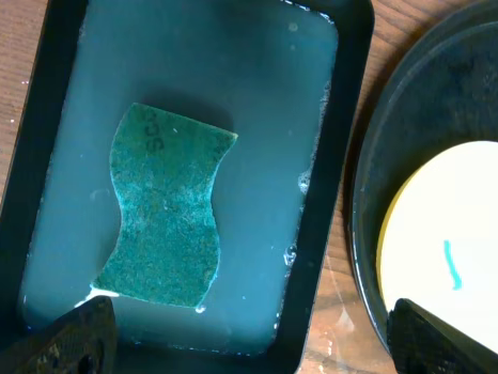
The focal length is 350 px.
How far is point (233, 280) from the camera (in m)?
0.25
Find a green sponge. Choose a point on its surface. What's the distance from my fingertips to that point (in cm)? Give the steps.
Where the fingertips would meet: pixel (248, 315), depth ≈ 9.5 cm
Green sponge: pixel (170, 149), depth ≈ 23.1 cm
Ahead = object depth - fingertip depth = 23.1 - 9.5 = 13.6 cm
Right of the fingertips ≈ -5.3 cm
Down from the fingertips ≈ -6.3 cm
Straight-line distance = √(ahead² + right² + down²) = √(13.6² + (-5.3)² + (-6.3)²) = 15.9 cm
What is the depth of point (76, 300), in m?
0.22
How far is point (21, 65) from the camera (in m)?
0.21
